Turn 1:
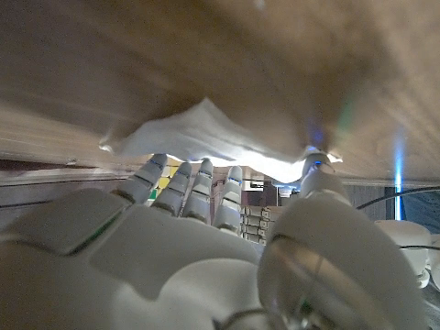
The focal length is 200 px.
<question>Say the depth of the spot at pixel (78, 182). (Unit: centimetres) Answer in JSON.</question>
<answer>{"result_cm": 62.1}</answer>
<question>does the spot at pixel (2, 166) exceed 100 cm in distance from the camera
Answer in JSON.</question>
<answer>{"result": false}</answer>
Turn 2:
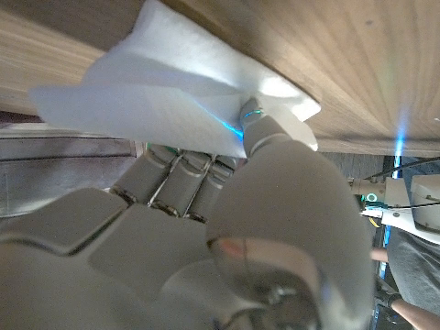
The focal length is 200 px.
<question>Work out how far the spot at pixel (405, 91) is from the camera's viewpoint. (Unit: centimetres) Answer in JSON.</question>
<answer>{"result_cm": 12.9}</answer>
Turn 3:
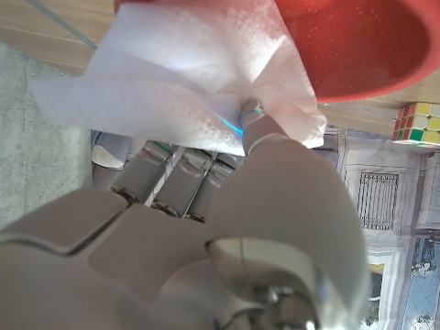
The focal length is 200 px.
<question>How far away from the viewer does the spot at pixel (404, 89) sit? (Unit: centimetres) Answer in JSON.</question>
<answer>{"result_cm": 27.4}</answer>
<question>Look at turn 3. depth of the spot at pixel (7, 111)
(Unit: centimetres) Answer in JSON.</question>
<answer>{"result_cm": 49.9}</answer>
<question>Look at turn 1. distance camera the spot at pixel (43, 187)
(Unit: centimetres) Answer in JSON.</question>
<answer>{"result_cm": 57.8}</answer>
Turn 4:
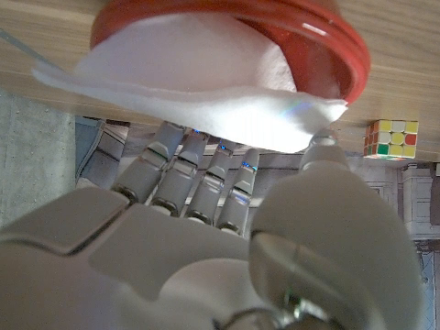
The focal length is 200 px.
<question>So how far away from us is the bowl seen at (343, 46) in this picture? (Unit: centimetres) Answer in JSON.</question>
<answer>{"result_cm": 7.9}</answer>
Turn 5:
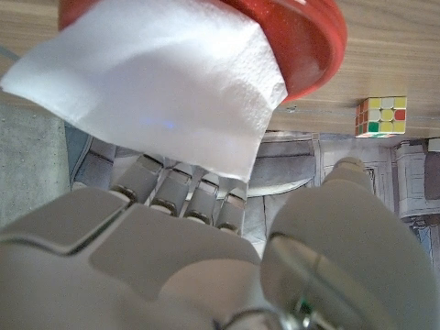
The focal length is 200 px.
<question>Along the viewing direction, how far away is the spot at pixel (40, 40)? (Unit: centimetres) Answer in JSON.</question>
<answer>{"result_cm": 23.3}</answer>
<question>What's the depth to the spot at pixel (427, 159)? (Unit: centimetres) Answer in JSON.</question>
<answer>{"result_cm": 73.0}</answer>
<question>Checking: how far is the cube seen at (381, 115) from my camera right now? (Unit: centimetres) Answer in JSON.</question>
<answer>{"result_cm": 33.5}</answer>
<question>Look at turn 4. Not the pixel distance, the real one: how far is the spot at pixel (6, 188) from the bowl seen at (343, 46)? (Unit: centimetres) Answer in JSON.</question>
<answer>{"result_cm": 75.9}</answer>
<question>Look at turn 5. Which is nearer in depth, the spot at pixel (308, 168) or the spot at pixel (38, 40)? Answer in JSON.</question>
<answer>{"result": "spot at pixel (38, 40)"}</answer>
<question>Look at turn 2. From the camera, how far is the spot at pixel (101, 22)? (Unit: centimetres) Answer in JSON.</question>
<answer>{"result_cm": 9.4}</answer>
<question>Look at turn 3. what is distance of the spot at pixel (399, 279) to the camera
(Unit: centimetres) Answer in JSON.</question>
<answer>{"result_cm": 71.9}</answer>
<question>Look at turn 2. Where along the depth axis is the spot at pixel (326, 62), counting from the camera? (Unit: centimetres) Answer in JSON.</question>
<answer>{"result_cm": 10.3}</answer>
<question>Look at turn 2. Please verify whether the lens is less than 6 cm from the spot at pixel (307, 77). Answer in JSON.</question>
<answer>{"result": false}</answer>
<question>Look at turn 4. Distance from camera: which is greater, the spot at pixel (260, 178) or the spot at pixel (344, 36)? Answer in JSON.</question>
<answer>{"result": "spot at pixel (260, 178)"}</answer>
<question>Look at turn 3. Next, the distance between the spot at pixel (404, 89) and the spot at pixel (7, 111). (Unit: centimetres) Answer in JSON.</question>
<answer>{"result_cm": 78.0}</answer>
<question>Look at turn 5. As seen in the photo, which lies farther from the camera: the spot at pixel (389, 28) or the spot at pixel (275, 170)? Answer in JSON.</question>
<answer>{"result": "spot at pixel (275, 170)"}</answer>
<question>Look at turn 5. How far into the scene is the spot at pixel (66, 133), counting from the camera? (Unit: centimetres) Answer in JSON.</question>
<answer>{"result_cm": 76.4}</answer>
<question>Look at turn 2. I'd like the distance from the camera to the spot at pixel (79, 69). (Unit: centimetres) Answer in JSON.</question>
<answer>{"result_cm": 15.8}</answer>
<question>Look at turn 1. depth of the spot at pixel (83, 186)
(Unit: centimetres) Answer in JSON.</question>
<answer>{"result_cm": 62.6}</answer>
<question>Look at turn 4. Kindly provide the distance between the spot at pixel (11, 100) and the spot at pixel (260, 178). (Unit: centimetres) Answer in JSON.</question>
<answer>{"result_cm": 71.6}</answer>
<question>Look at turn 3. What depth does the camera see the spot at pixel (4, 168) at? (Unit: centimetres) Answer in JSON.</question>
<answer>{"result_cm": 50.3}</answer>
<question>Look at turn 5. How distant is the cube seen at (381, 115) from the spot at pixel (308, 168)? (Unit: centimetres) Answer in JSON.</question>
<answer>{"result_cm": 40.6}</answer>
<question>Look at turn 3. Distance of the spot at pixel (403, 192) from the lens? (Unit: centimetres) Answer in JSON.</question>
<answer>{"result_cm": 70.0}</answer>
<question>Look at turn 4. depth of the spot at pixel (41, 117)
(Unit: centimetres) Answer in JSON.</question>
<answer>{"result_cm": 64.2}</answer>
